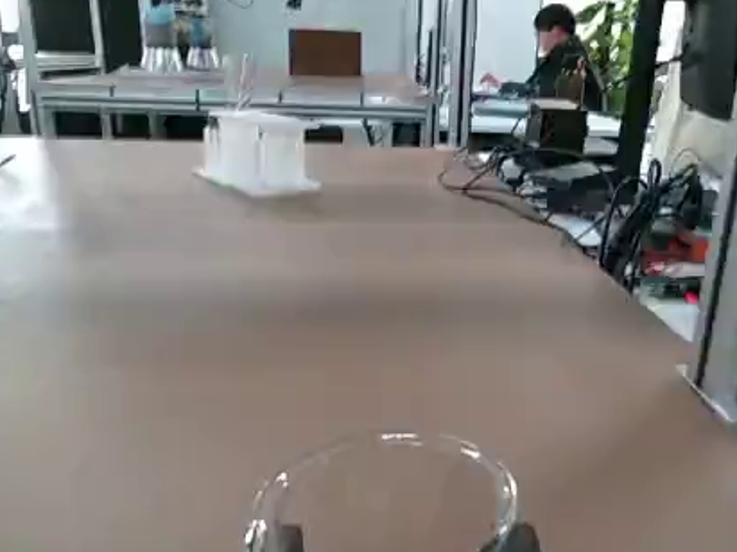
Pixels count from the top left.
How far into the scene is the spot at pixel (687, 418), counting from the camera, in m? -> Around 0.384 metres
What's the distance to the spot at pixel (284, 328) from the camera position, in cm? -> Around 51.5 centimetres
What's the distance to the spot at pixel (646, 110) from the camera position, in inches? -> Around 40.8 inches
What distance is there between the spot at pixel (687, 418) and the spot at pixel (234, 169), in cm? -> Around 78.5 centimetres
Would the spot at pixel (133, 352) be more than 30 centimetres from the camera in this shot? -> Yes
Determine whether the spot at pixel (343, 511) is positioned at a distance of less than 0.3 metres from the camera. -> Yes
